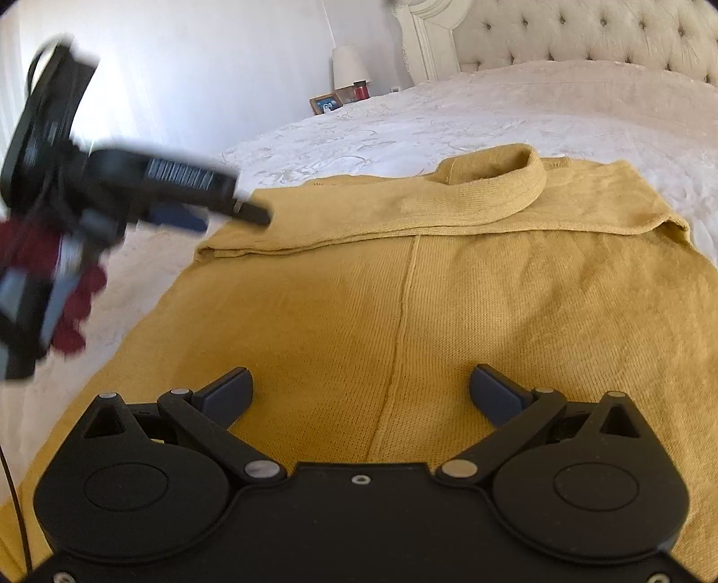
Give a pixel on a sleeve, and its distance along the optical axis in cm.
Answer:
(449, 202), 24.6 cm

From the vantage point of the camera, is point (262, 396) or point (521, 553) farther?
point (262, 396)

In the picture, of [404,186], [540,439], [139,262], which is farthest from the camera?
[139,262]

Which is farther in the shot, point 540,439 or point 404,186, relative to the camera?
point 404,186

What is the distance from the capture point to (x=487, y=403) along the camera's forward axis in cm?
10.8

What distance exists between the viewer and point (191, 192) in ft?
0.47

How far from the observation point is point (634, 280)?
130 mm

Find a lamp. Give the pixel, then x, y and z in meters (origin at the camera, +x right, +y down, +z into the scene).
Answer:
[350,65], at (-0.070, -1.188, 1.395)

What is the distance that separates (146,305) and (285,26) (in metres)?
1.78

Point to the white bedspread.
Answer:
(404, 121)

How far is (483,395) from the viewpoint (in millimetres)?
112

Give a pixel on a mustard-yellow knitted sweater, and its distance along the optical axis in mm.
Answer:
[404, 296], 173 mm

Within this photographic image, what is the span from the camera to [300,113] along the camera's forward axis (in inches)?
60.72

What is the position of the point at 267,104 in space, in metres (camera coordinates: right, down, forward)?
(-0.482, -0.969, 1.408)

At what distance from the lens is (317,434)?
12.5 cm

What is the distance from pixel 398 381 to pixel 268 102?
5.575 feet

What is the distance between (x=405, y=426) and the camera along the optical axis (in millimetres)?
123

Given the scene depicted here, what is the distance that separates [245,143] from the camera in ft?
2.67

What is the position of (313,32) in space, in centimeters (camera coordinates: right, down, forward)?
(-27.8, -146.1, 138.1)

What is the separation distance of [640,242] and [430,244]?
0.14 meters

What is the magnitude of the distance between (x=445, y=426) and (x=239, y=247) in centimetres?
23.3
